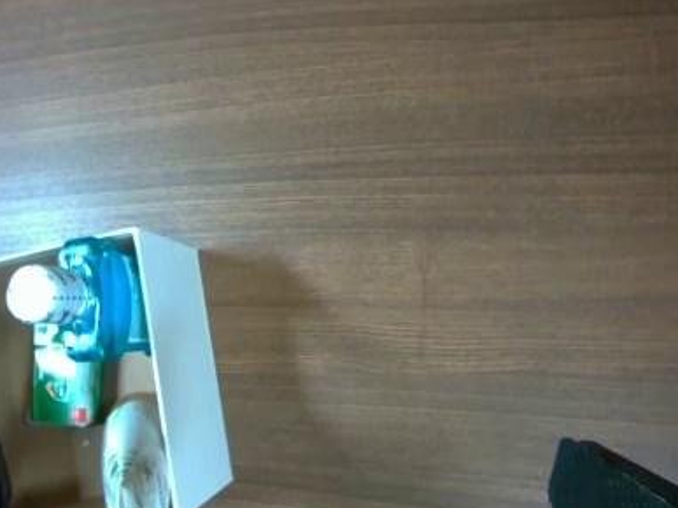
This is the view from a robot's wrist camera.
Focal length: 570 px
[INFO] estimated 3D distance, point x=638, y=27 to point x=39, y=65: 50.5 cm
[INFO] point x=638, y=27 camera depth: 43.4 cm
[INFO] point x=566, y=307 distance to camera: 41.5 cm
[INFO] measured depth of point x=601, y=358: 40.7 cm
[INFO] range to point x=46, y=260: 38.8 cm
